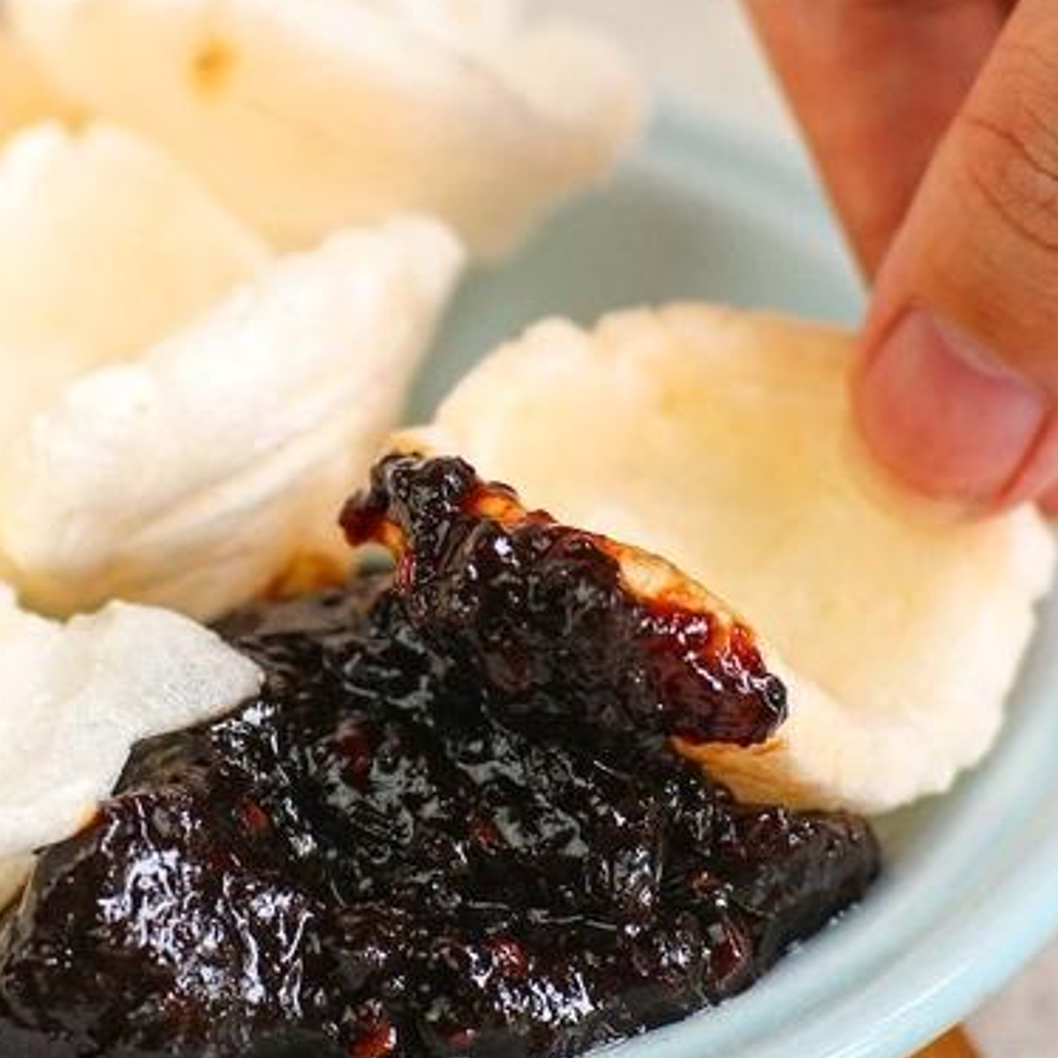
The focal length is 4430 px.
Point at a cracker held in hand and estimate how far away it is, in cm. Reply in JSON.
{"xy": [773, 536], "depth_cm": 40.5}
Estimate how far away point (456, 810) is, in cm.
37.1
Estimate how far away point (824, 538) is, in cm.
40.4
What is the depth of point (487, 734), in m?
0.374
